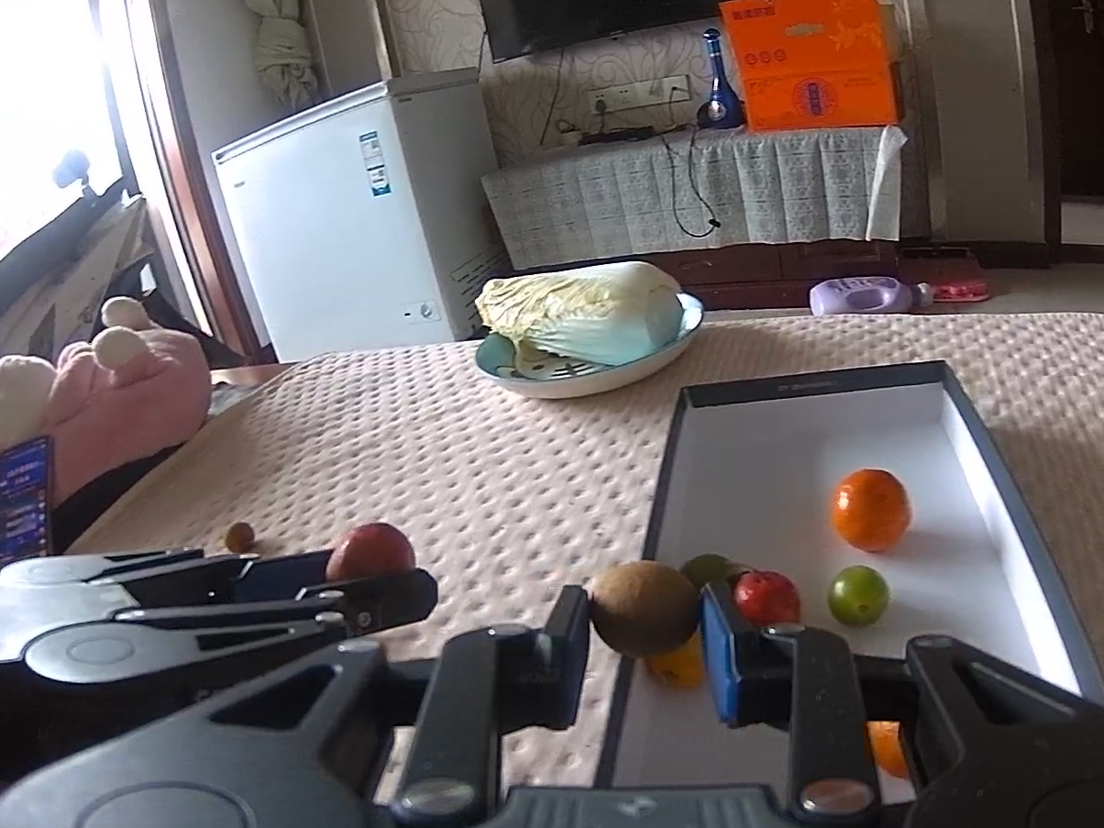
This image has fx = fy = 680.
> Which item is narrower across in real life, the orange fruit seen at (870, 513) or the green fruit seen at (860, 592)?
The green fruit
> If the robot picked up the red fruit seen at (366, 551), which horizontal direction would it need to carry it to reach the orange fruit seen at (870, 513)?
Right
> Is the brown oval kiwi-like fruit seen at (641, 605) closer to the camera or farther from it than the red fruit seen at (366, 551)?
Closer
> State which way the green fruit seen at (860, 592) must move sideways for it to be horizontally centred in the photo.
Left
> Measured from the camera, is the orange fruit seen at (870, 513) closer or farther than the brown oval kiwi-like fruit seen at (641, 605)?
Farther
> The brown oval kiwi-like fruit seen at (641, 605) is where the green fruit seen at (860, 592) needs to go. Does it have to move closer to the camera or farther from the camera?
Closer
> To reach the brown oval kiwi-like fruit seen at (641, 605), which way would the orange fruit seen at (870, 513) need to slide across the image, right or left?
Left
